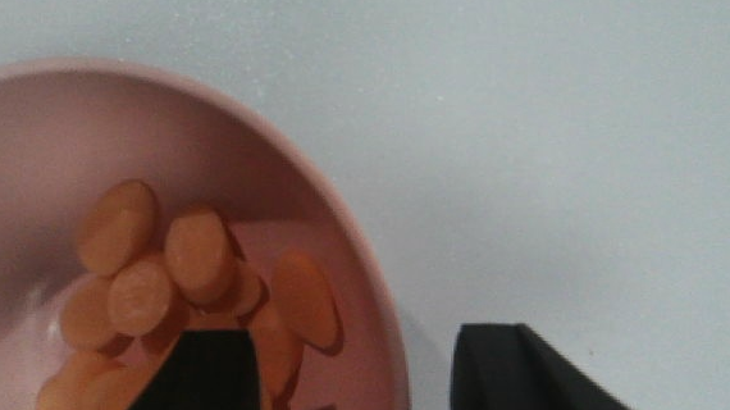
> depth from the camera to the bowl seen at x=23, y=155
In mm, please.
Approx. 155mm
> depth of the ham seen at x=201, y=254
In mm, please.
Approx. 165mm
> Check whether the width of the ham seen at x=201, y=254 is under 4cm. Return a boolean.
True
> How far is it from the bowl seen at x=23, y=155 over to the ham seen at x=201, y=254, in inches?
Approx. 1.9in
